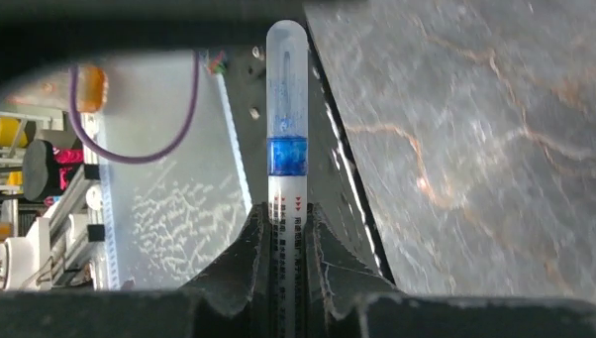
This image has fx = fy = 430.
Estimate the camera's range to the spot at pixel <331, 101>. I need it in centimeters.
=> Estimated at 32.6 centimeters.
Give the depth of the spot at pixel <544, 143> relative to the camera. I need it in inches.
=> Roughly 8.4 inches from the viewpoint.
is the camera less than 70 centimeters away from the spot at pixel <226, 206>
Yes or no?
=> Yes.
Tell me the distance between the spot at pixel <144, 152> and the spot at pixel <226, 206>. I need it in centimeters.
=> About 22.5 centimeters, straight-line.
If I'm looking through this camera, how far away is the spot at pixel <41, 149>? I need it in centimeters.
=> It's 226.0 centimeters away.
